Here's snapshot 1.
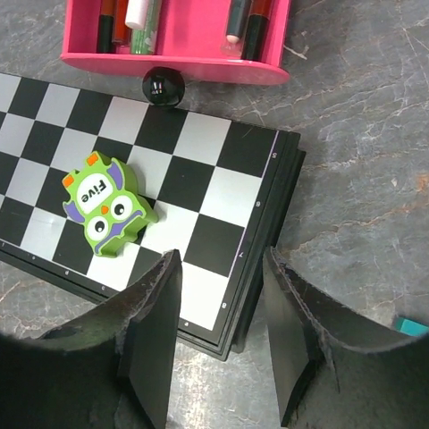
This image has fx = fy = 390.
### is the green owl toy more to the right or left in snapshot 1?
left

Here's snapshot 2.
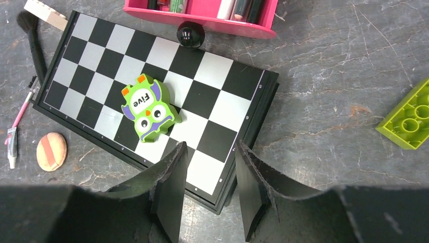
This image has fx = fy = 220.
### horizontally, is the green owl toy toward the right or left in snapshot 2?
left

